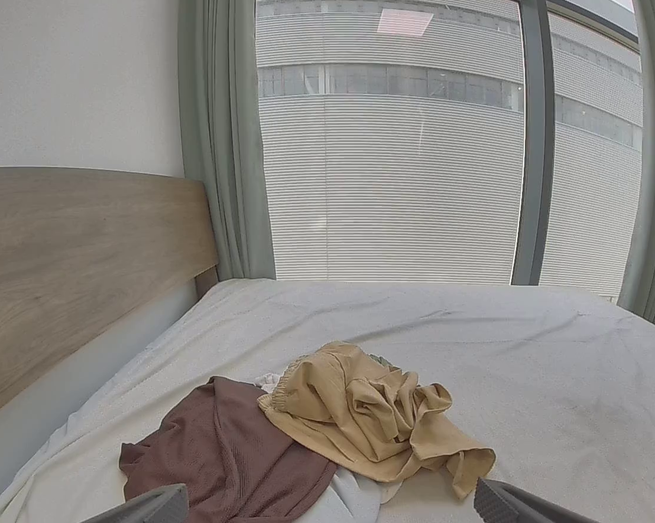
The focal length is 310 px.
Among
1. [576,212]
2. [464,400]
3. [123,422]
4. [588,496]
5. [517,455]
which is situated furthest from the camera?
[576,212]

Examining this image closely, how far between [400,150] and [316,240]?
1.966 ft

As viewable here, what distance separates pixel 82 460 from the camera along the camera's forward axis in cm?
32.8

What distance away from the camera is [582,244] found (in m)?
1.440

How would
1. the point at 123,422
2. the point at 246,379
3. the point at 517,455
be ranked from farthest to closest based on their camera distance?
the point at 246,379 > the point at 123,422 > the point at 517,455

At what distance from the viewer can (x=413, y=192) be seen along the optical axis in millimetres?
1505

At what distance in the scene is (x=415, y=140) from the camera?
4.816ft

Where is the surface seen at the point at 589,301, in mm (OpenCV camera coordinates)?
(1228, 124, 1173)

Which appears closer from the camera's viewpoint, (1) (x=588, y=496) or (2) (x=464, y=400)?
(1) (x=588, y=496)

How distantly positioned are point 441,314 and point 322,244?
0.728 metres

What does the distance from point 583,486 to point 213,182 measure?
5.030 feet

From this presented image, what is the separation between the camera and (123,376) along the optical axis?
1.914 ft

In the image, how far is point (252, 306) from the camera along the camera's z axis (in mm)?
1056

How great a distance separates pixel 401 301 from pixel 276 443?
0.825 m

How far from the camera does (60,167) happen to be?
22.64 inches

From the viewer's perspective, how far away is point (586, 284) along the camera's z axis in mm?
1471

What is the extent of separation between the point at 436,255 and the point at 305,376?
1.294 metres

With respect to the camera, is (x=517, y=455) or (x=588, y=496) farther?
(x=517, y=455)

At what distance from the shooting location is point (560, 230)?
143.8 centimetres

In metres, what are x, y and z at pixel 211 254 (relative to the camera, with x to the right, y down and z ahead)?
(-0.520, -0.046, 1.348)

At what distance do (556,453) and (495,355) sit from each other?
0.347 meters

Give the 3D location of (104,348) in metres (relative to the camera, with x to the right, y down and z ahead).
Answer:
(-0.546, 0.187, 0.623)
